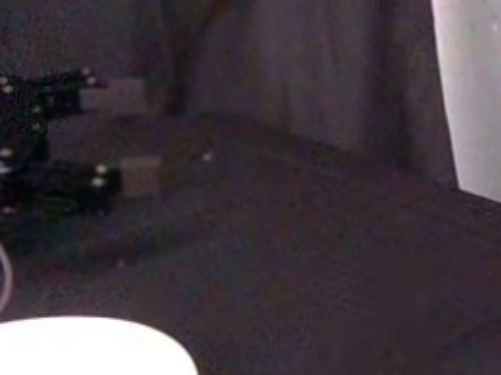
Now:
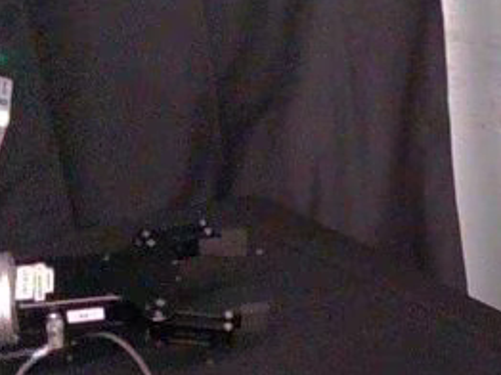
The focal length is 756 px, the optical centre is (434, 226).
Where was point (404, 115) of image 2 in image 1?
[380, 11]
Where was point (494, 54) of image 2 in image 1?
out of view
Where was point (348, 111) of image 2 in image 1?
[317, 12]
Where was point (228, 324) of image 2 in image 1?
[99, 179]
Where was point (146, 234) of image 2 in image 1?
[3, 80]
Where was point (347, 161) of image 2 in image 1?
[319, 71]
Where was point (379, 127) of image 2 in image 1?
[353, 28]
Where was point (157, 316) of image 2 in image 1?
out of view
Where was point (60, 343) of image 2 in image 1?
out of view
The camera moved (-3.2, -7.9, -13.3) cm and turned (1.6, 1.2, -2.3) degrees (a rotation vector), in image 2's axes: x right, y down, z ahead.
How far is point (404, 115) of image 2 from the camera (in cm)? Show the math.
Match in image 1: (380, 11)
Lens distortion: small
Without the rotation = (380, 11) rotated by (-1.6, -1.2, 2.3) degrees = (373, 31)
Parallax in y = 31 - 115 = -84 px
Pixels from centre = 31 - 226 = -195 px
Depth = (focal length * move down - pixels from centre * move ahead) / parallax = (756 * (-7.9) - (-195) * (-13.3)) / (-84) = (-5972.4 - 2593.5) / (-84) = -8565.9 / (-84) = 102.0 cm
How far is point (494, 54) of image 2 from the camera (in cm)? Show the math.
Match in image 1: out of view, so can't triangulate
Depth by eye: about 100.9 cm
